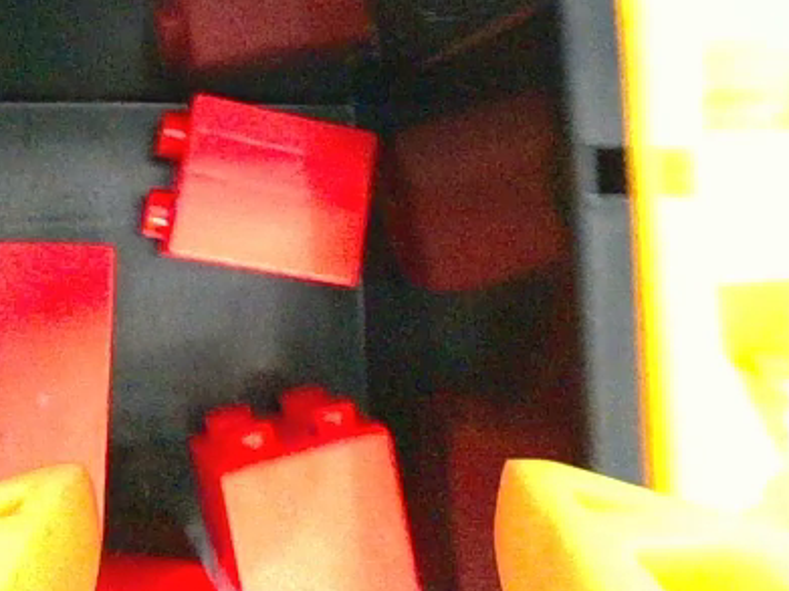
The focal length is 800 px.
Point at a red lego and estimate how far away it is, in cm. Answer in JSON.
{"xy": [271, 194], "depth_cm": 16.0}
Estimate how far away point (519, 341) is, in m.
0.121
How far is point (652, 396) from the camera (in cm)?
10.7
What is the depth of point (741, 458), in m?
0.161
